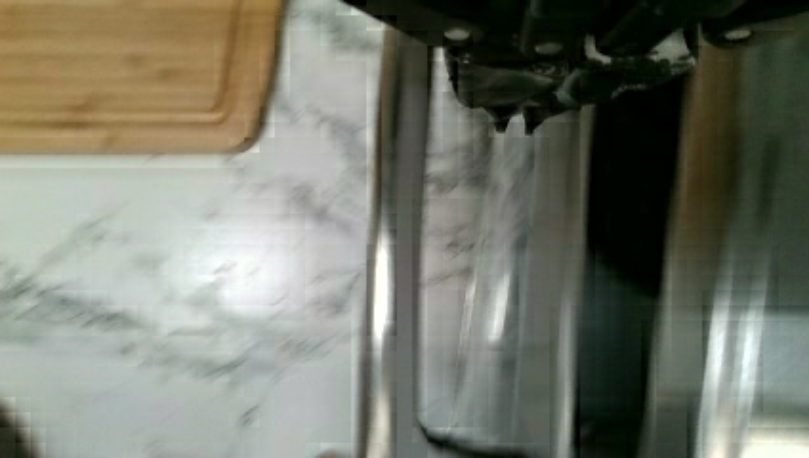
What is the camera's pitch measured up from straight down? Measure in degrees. 6 degrees
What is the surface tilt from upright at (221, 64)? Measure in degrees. 85 degrees
